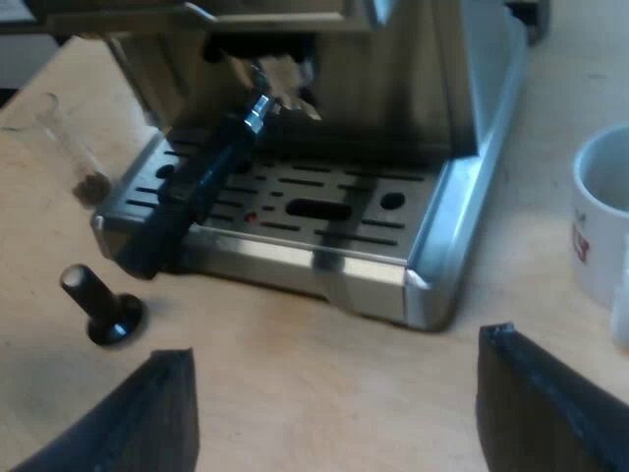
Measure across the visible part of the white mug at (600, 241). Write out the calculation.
Physical size ≈ 11.7 cm
Opposite edges: (600, 132), (600, 305)
Apparent size = 305 − 132 = 173 px
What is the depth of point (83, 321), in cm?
53.6
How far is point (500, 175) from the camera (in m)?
0.517
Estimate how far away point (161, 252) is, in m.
0.336
